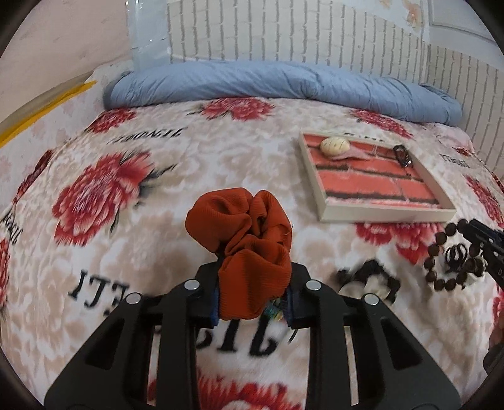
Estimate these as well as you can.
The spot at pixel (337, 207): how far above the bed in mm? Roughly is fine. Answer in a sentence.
It's 28 millimeters up.

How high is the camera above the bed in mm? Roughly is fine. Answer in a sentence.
It's 198 millimeters up.

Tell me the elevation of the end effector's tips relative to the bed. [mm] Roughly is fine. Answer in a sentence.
The drop is 82 millimeters.

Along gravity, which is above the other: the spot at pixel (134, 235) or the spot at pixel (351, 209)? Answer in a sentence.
The spot at pixel (351, 209) is higher.

